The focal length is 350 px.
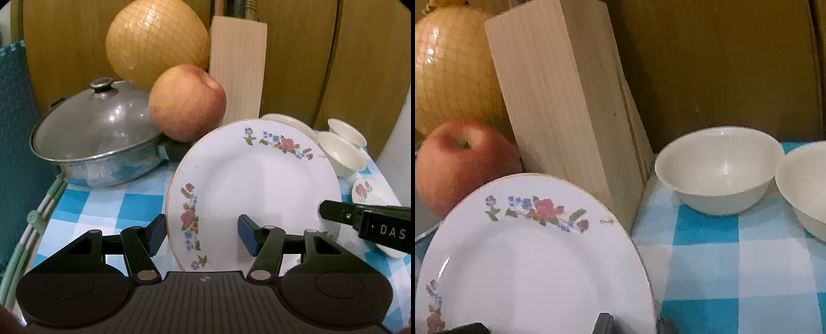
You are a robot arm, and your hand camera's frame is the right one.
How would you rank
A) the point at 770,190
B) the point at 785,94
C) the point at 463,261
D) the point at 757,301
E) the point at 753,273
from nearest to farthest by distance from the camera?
1. the point at 463,261
2. the point at 757,301
3. the point at 753,273
4. the point at 770,190
5. the point at 785,94

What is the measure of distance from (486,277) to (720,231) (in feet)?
0.64

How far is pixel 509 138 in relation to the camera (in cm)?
31.3

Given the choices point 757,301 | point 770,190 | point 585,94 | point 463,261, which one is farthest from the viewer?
point 770,190

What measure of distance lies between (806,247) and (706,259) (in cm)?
8.1

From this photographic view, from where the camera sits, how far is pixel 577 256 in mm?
165

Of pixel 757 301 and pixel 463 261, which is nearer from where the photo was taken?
pixel 463 261

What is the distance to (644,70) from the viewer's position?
395mm

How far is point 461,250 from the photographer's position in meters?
0.19

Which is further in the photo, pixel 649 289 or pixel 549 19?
pixel 549 19

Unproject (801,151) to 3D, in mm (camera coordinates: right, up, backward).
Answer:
(155, 19, -283)

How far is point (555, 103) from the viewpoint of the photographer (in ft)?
0.91

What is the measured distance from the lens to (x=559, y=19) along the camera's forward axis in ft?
0.83

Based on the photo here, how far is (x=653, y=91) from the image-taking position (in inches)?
15.97

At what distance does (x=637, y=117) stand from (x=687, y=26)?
11.6 centimetres

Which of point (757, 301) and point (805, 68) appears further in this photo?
point (805, 68)

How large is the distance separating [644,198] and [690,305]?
14.6 centimetres

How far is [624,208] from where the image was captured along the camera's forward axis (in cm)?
31.6

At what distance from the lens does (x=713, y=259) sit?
267mm

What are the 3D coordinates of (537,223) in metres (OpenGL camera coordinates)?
(-0.042, -0.028, -0.178)

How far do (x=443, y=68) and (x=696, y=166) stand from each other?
0.835 ft

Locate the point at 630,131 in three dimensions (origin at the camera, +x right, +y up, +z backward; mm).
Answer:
(10, 37, -363)

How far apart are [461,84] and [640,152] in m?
0.20
